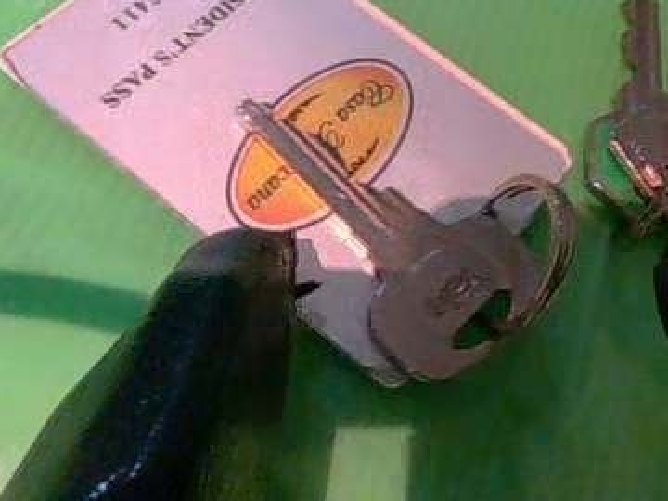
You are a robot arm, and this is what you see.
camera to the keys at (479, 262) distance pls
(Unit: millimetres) Approximately 118 millimeters.
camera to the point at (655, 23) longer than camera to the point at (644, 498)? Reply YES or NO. YES
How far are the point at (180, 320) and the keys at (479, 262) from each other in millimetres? 56 millimeters
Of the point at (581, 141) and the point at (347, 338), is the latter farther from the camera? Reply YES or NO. NO
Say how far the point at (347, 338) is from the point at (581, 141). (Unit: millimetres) Looks like 60 millimeters.
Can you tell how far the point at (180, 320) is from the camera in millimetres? The point at (180, 320) sits about 77 millimeters away.
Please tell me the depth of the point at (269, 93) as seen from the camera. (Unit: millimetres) Around 130 millimeters.
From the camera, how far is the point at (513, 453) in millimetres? Somewhere near 116 millimeters.
